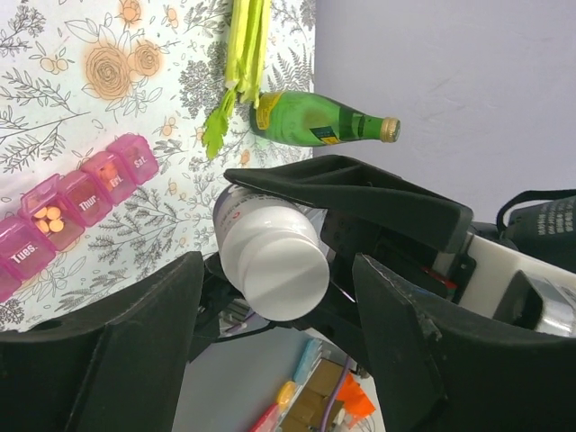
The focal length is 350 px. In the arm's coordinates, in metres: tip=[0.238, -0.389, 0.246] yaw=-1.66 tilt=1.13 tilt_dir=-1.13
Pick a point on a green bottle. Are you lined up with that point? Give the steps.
Green bottle: pixel (315, 121)
Going straight down, the gripper lands at: (277, 261)
Offset right in the image ~ 0.284 m
Offset up in the image ~ 0.016 m
Image right, in the arm's axes = (cos(yaw), sin(yaw)) = (cos(-1.66), sin(-1.66)) = (-0.089, -0.996)
Image up, in the arm's axes = (-sin(yaw), cos(yaw)) = (0.996, -0.089)
Move = offset right * image right + offset up * image up = 0.284 * (-0.089, -0.996) + 0.016 * (0.996, -0.089) = (-0.009, -0.284) m
New position = tip + move = (0.238, -0.389) + (-0.009, -0.284) = (0.229, -0.673) m
Length of the move = sqrt((-0.009)**2 + (-0.284)**2) = 0.284 m
Lined up (within 0.02 m)? 0.284 >= 0.02, so no
